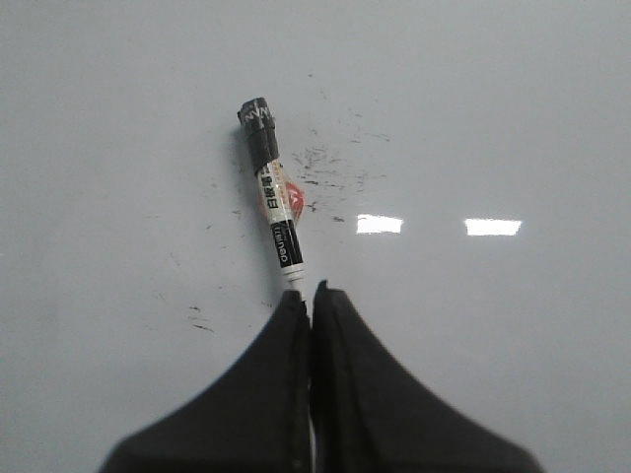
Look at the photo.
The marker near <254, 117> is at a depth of 30 centimetres.
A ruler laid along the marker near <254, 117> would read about 12 centimetres.
